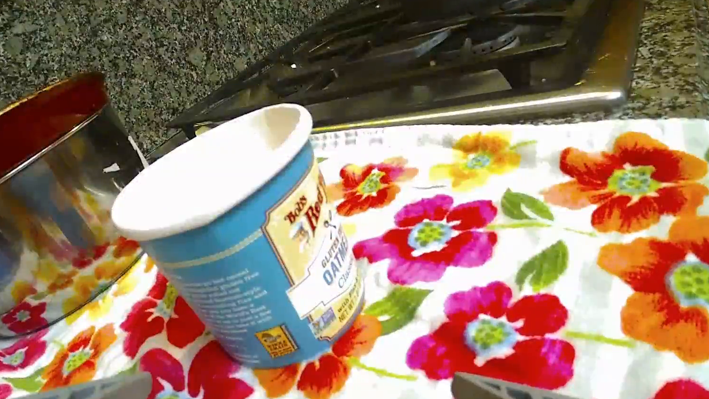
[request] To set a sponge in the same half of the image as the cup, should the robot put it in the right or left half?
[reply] left
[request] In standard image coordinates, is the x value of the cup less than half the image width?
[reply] yes
